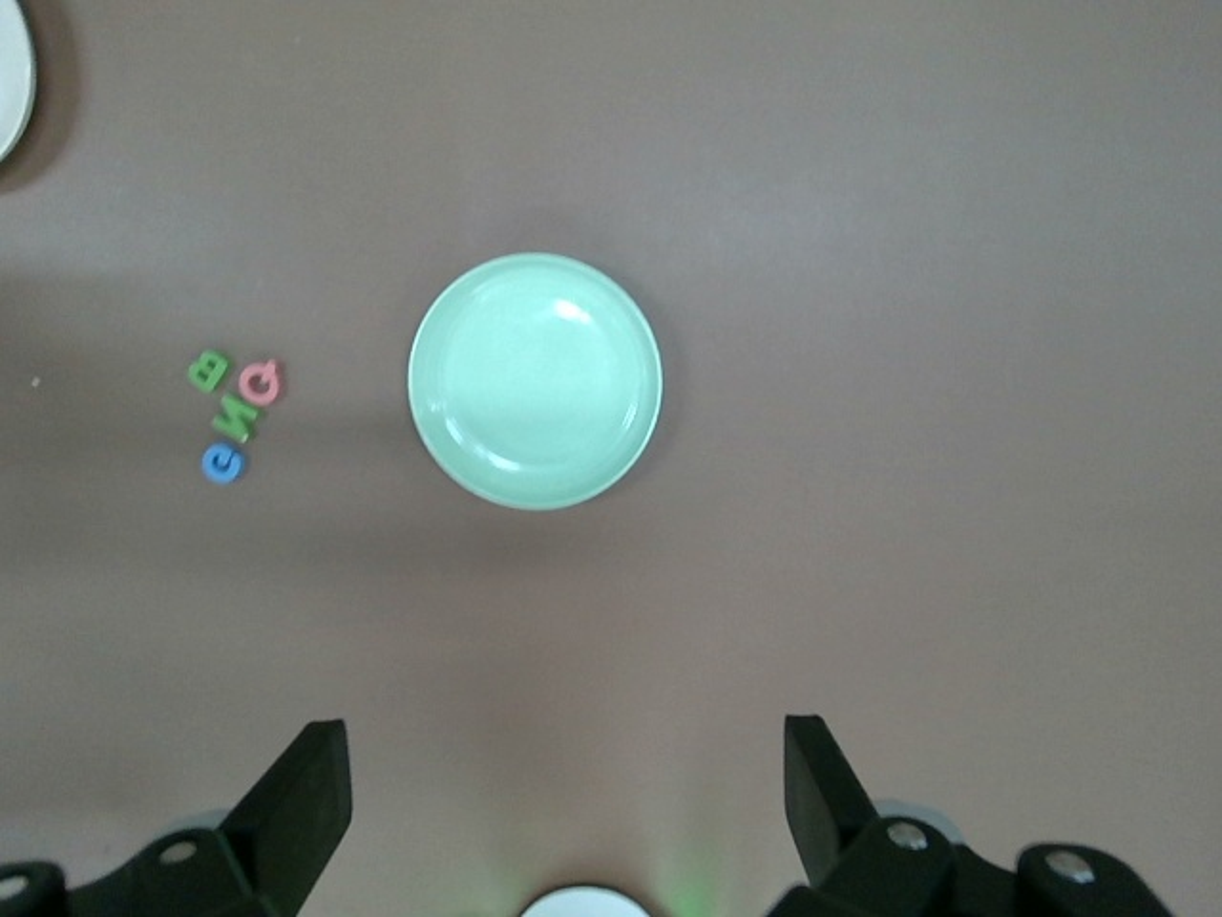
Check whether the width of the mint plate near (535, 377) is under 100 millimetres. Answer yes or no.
No.
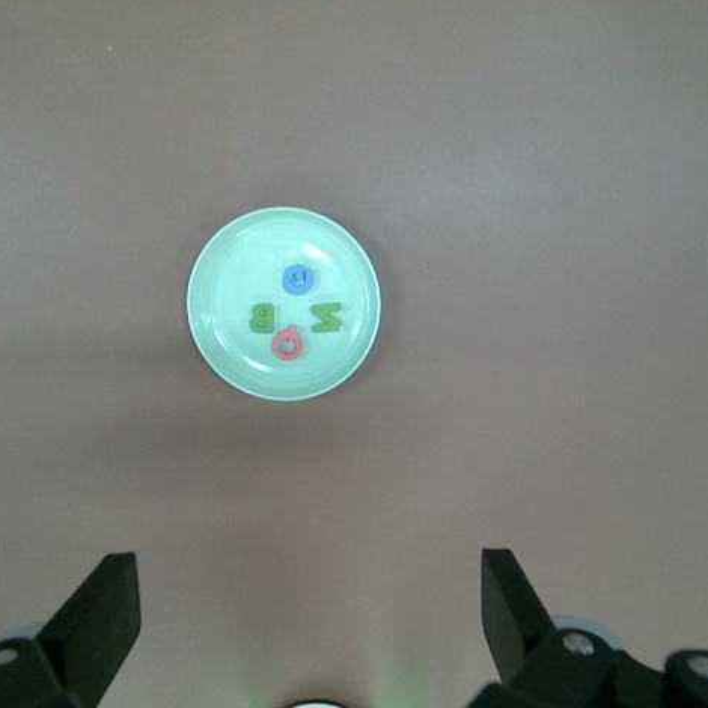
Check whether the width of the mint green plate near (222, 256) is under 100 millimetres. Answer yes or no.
No.
